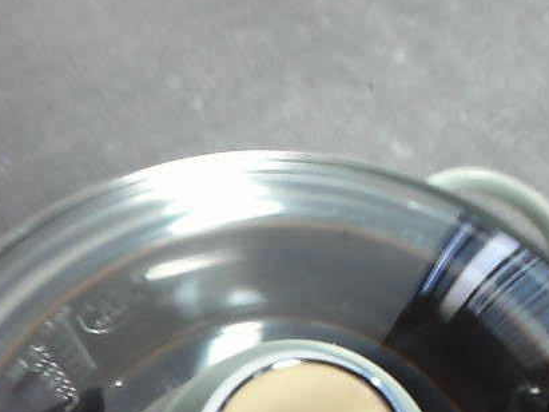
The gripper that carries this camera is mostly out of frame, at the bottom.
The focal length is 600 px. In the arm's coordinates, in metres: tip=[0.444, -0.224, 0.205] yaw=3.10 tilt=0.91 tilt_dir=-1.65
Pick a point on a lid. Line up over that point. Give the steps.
Lid: at (23, 404)
Going straight down, the gripper lands at: (310, 404)
Error right in the image: about -0.087 m
Error up in the image: about 0.021 m
Image right, in the arm's axes = (cos(yaw), sin(yaw)) = (cos(3.10), sin(3.10)) = (-0.999, 0.042)
Image up, in the arm's axes = (-sin(yaw), cos(yaw)) = (-0.042, -0.999)
Move = error right * image right + error up * image up = -0.087 * (-0.999, 0.042) + 0.021 * (-0.042, -0.999) = (0.086, -0.025) m
New position = tip + move = (0.444, -0.224) + (0.086, -0.025) = (0.530, -0.249) m
Length of the move = sqrt(0.086^2 + (-0.025)^2) = 0.090 m
Lined up already (within 0.02 m)? 0.090 >= 0.02, so no
